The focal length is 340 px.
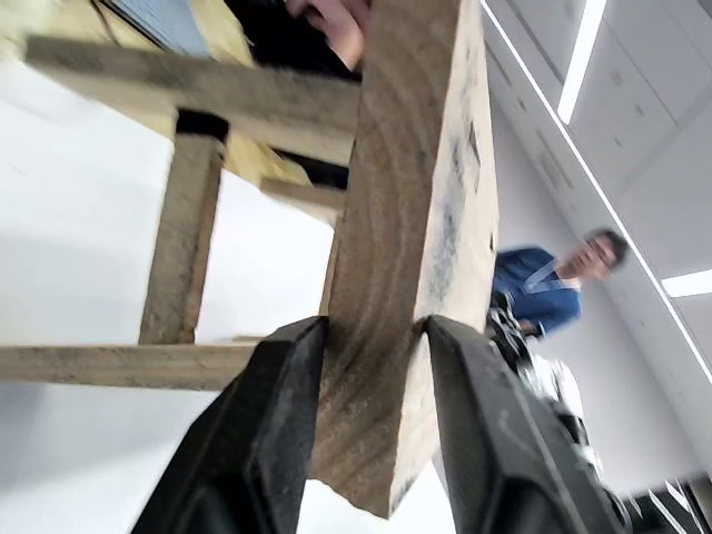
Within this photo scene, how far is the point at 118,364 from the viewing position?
0.426 feet

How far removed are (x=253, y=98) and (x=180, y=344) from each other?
3.69 inches

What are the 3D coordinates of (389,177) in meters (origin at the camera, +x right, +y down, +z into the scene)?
(0.007, -0.032, 0.095)

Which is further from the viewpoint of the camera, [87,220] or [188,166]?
[87,220]

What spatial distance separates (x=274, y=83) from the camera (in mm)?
121

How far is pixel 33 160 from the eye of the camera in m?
0.265

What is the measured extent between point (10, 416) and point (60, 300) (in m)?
0.084

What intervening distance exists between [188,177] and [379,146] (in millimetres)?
78

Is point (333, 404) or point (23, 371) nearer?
point (333, 404)

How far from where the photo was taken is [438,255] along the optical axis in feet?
0.361

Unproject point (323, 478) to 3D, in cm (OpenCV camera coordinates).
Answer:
(-1.3, 5.8, 10.4)

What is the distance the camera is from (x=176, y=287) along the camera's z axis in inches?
5.08

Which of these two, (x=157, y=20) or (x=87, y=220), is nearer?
(x=87, y=220)

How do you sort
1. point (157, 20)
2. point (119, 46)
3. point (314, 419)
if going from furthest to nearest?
point (157, 20) → point (119, 46) → point (314, 419)

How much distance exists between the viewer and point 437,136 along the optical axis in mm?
92

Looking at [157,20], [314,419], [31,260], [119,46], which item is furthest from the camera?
[157,20]

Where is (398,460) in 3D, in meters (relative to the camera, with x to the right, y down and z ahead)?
(0.010, 0.050, 0.099)

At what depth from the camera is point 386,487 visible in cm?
9.6

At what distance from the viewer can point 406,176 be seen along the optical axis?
94 mm

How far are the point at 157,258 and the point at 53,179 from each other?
23.9cm

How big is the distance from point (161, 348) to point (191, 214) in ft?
0.167

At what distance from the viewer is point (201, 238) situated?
12.8 centimetres

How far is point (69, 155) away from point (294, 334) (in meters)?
0.349
